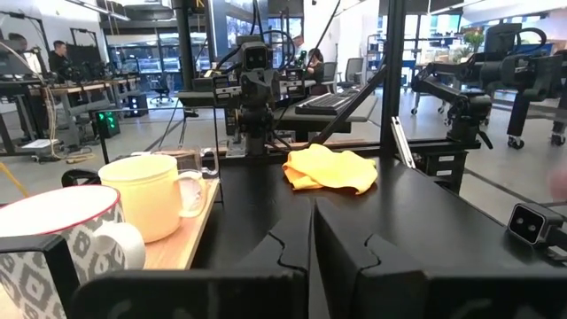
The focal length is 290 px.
Input: Give me the direct distance from the orange-yellow cloth located at 330,168 to pixel 377,303. (in cm) Answer in JSON.
Output: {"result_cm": 54.2}
Input: Pixel 19,278: more than 10 centimetres from the lens or not? Answer in JSON.
Output: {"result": true}
Input: Depth-wise, pixel 377,303 or the orange-yellow cloth located at 330,168: which comes first? Answer in JSON.
Output: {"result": "pixel 377,303"}
Input: For this image, determine the depth of pixel 42,205. (in cm) Answer in JSON.
Output: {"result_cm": 21.2}
Input: Is the separation between pixel 289,109 and the camera under 200 centimetres? Answer in JSON.
Output: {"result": true}
Input: Find the depth of pixel 524,207. (in cm) Answer in JSON.
Output: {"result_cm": 38.2}
Input: Report the point-to-point distance between pixel 156,139 and pixel 42,205. (in cm) Answer in JSON.
Output: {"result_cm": 366.9}
Input: I need the actual distance from pixel 490,206 to pixel 19,278, not the on-screen one. (in cm) Answer in JSON.
Output: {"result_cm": 247.7}
